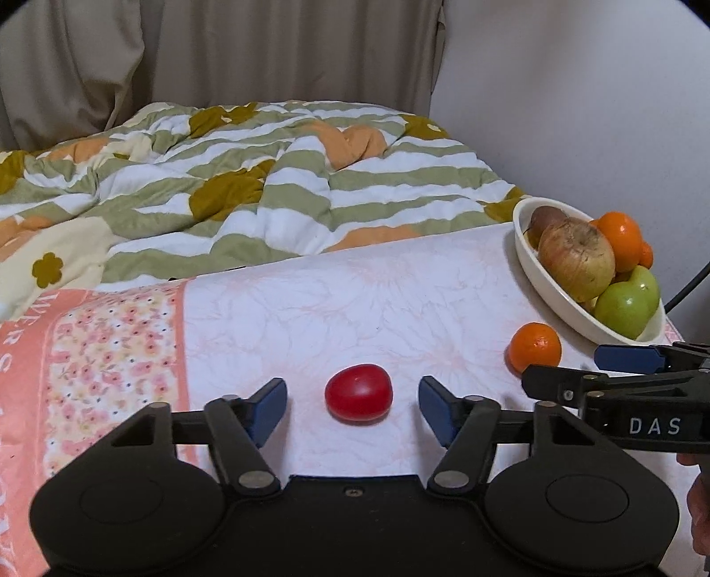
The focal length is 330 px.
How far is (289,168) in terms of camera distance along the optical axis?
0.584 meters

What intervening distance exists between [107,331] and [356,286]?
177mm

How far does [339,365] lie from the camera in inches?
7.54

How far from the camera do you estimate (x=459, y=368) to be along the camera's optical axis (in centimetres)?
20.0

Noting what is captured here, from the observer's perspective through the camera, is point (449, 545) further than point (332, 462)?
No

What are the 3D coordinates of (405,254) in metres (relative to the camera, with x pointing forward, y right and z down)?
(0.264, 0.042, -0.044)

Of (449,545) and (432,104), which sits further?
(432,104)

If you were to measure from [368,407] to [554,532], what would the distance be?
0.125 m

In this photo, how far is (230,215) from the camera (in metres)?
0.490

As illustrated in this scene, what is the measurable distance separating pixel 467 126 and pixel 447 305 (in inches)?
42.81

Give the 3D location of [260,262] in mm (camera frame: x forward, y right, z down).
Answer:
(441, -129, -64)

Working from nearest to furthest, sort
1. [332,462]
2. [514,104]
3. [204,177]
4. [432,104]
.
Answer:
[332,462] → [204,177] → [514,104] → [432,104]

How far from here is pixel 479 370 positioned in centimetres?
20.1

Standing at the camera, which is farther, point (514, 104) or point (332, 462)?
point (514, 104)

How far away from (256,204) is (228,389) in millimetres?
408

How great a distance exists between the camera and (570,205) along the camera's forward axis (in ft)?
2.459

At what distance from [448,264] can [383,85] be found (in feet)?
4.240

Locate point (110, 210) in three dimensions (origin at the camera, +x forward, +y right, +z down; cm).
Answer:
(48.6, -46.6, -18.9)

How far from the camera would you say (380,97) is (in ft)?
4.008

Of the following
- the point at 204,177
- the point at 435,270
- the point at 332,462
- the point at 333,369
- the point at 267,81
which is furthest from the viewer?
the point at 267,81

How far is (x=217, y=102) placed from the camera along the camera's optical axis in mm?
1003

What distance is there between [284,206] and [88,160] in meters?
0.598

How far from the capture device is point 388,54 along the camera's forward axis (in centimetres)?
105.2
